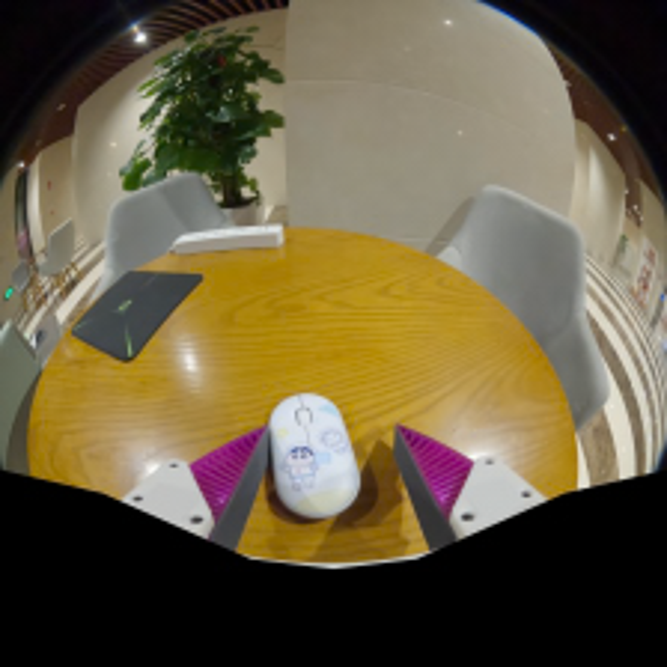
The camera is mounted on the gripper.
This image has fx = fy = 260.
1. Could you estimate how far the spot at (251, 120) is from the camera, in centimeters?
94.2cm
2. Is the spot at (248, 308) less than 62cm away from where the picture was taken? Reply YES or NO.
YES
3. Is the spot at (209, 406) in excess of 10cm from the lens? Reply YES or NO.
YES
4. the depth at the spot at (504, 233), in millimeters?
734mm
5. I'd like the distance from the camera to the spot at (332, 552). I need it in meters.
0.132m
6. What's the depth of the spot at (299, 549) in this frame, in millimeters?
133mm
